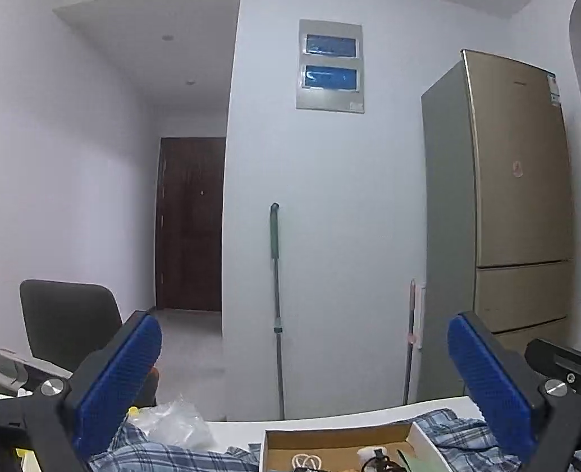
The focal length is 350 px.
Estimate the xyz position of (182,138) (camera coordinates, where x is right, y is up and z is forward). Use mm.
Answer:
(-1377, 1213, 4082)

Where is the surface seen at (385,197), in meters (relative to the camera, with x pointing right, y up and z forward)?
(0.441, 0.174, 1.547)

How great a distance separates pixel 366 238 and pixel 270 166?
0.54 metres

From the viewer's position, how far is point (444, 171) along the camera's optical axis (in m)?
1.33

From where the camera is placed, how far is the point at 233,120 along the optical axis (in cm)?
151.0

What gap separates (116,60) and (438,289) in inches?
115.81

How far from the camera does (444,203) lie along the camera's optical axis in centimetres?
135.2

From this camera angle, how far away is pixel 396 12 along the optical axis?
1.54 meters

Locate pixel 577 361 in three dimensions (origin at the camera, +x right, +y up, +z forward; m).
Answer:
(0.139, -0.065, 0.117)

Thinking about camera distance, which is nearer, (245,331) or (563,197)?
(563,197)

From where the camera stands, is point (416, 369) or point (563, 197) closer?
point (563, 197)

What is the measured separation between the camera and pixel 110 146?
8.969ft

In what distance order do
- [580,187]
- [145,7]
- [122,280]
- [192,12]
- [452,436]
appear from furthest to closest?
[122,280], [192,12], [145,7], [580,187], [452,436]

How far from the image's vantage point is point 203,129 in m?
4.09

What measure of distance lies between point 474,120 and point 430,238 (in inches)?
24.26

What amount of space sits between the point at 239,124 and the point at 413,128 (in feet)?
2.74

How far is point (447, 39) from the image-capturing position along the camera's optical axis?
1.56 m

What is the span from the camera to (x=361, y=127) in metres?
1.54

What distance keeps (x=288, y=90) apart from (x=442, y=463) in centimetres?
154.1

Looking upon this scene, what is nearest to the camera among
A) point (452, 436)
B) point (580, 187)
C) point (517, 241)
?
point (452, 436)

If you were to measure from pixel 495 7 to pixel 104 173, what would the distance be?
128.39 inches

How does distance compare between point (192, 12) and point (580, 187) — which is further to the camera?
point (192, 12)

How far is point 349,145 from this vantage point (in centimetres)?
153.9
